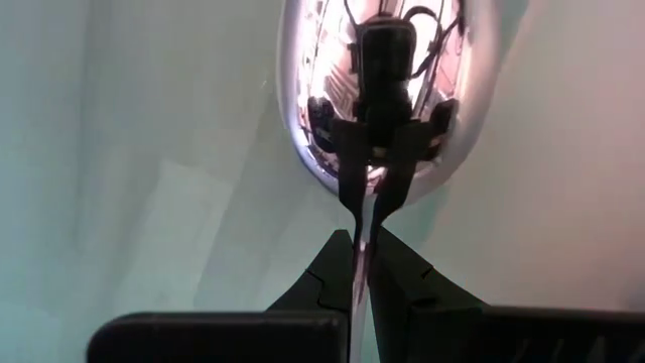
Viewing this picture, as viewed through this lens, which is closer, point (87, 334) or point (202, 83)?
point (202, 83)

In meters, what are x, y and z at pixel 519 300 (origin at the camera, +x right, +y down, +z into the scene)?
(0.086, 0.051, 0.142)

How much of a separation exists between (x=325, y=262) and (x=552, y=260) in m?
0.108

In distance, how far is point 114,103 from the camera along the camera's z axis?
0.303 ft

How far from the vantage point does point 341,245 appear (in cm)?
9.0

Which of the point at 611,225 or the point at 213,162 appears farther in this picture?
the point at 611,225

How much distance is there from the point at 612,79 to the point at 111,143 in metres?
0.153

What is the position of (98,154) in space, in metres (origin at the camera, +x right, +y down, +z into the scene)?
(-0.070, -0.009, 0.099)

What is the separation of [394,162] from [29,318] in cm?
15.9

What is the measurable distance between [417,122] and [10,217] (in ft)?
0.436

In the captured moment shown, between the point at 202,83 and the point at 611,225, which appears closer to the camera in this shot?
the point at 202,83

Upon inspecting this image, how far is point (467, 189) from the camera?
0.113 meters

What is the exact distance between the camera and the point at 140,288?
0.413 ft

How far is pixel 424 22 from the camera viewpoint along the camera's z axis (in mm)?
60

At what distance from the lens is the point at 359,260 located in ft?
0.291

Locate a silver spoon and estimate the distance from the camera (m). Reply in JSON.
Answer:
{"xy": [375, 101], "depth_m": 0.059}

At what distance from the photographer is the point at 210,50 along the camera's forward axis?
8.8 cm

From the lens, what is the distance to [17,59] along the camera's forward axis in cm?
8.6
